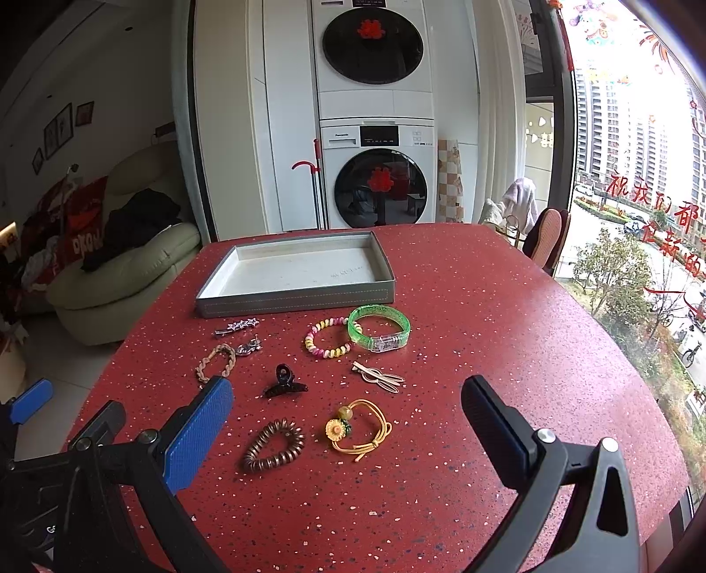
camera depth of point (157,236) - 973 millimetres.
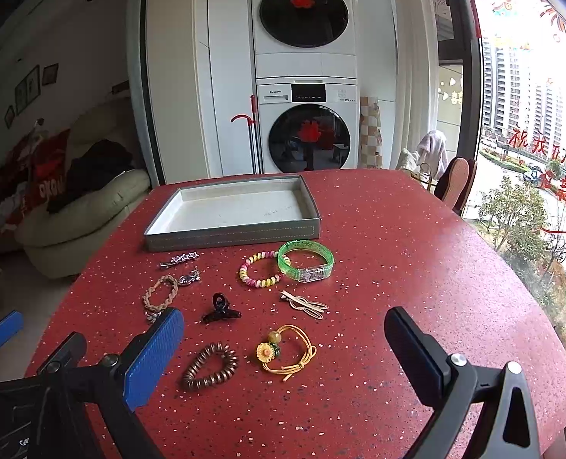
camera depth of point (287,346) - 216 millimetres.
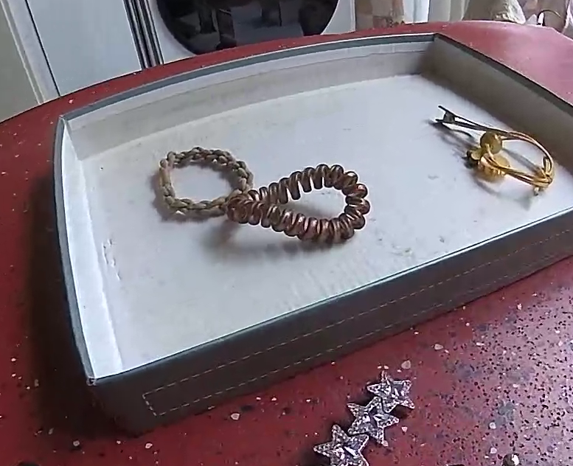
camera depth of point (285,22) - 1195 millimetres.
